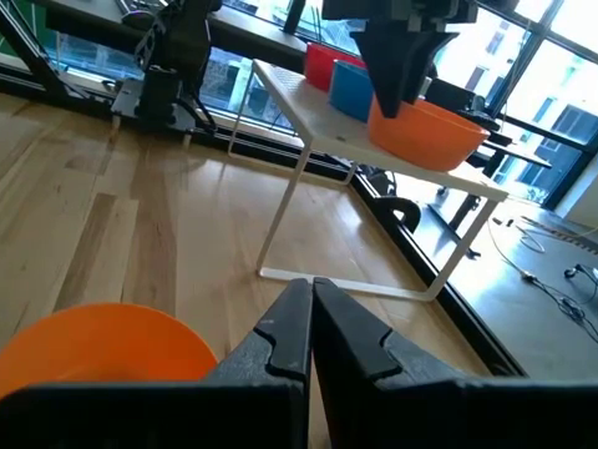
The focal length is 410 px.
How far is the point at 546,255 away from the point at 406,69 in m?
3.625

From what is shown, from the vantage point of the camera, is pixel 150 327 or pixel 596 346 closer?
pixel 150 327

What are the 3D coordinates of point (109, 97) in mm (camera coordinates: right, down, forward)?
(-295, -196, 619)

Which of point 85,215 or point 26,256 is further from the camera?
point 85,215

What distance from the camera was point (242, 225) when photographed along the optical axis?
48.8 cm

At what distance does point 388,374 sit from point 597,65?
4.911 m

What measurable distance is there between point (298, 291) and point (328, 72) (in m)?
0.526

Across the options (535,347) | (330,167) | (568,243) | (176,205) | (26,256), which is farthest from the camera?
(568,243)

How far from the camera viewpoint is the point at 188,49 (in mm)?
568

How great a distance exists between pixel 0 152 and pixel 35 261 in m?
0.192

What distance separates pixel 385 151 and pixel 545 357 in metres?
2.129

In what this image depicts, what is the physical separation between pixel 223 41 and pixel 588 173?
14.941 feet

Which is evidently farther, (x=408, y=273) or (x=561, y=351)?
(x=561, y=351)

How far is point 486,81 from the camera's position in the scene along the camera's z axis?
372.7 cm

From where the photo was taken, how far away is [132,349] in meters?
0.251

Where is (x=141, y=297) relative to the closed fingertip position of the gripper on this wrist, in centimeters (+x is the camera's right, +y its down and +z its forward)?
(-13.3, 4.0, 21.7)

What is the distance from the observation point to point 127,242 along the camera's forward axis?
1.244 ft

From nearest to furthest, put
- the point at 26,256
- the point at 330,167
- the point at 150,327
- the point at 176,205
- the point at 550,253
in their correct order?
1. the point at 150,327
2. the point at 26,256
3. the point at 176,205
4. the point at 330,167
5. the point at 550,253

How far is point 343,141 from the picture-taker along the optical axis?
0.366 metres

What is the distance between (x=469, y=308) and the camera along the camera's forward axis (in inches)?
18.78

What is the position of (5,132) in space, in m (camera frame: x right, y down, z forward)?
(-0.346, -0.108, 0.462)

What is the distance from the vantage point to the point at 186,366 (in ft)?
0.821

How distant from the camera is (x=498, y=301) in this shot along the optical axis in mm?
2389

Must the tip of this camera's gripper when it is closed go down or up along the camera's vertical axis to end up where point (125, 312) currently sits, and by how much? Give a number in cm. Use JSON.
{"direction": "down", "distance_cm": 3.5}

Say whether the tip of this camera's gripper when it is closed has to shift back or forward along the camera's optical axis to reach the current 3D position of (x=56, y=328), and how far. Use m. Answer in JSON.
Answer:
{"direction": "forward", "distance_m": 0.116}

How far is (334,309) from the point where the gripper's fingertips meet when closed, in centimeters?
2.3

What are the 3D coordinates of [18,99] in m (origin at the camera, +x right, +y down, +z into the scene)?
(-0.395, -0.176, 0.552)
